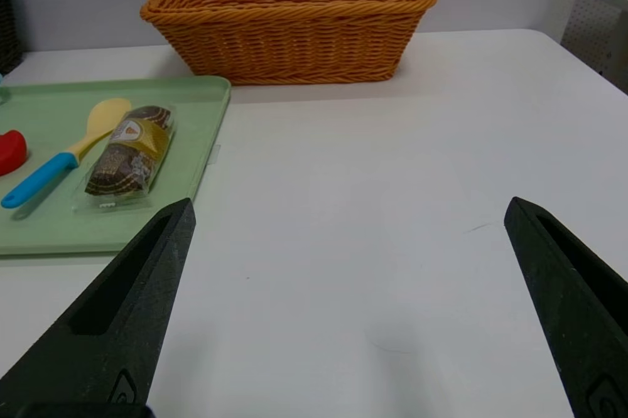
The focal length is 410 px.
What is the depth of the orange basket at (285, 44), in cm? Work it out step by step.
True size ~ 24.4 cm
Opposite edges: (168, 42), (408, 42)
Size in pixels = 408 - 168 = 240 px
Depth = focal length * true size / size in pixels = 410 * 24.4 / 240 = 41.7 cm
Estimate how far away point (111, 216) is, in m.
0.289
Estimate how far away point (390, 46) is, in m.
0.414
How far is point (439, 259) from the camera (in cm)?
25.0
